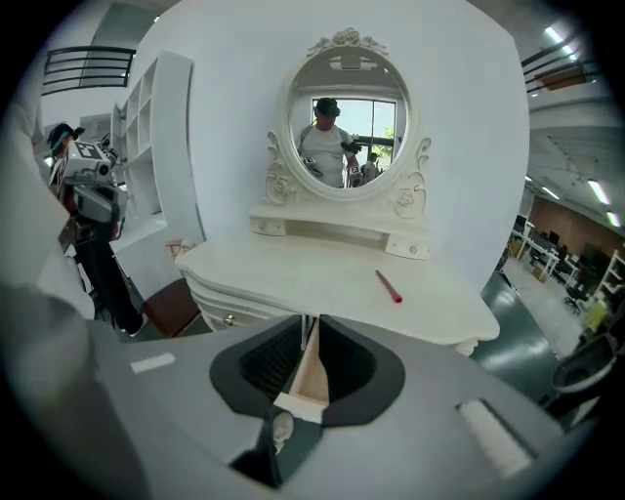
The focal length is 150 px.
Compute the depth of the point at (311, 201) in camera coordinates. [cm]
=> It's 41.6cm away.
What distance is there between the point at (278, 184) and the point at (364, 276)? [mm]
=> Somewhere around 369mm.
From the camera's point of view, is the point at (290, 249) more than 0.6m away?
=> No
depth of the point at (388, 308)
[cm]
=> It's about 28.1cm away.
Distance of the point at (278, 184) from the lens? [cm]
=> Estimated at 43.0cm.
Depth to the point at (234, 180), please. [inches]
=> Depth: 23.2in.
